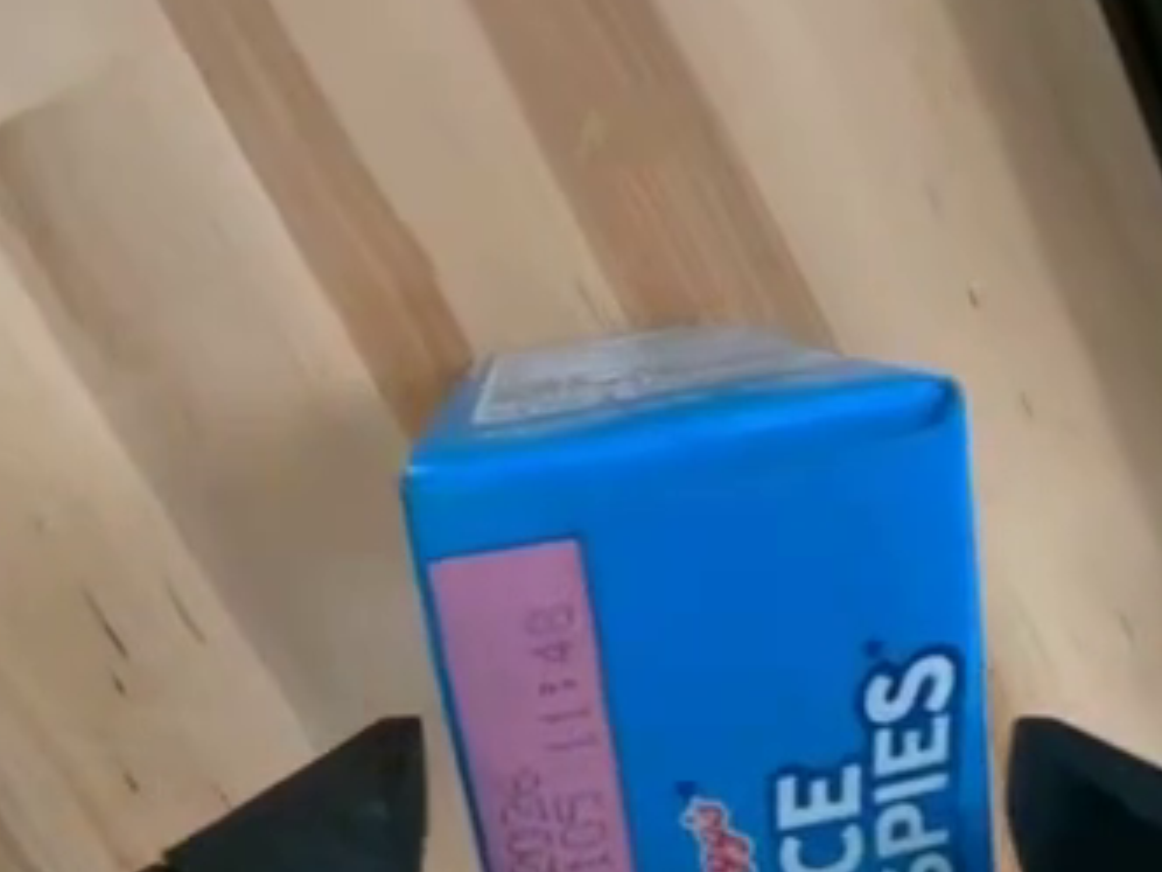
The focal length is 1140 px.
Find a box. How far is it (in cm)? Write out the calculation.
Pixel: (691, 513)
Endpoints: (468, 784), (984, 741)
Span in the image = √((984 - 468)² + (784 - 741)²) = 518 px
Physical span ≈ 4.3 cm
Depth = focal length × physical span / span in the image = 1140 × 4.3 / 518 = 9.5 cm
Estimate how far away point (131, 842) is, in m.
0.22
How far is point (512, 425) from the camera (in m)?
0.10
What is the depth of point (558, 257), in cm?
20.0
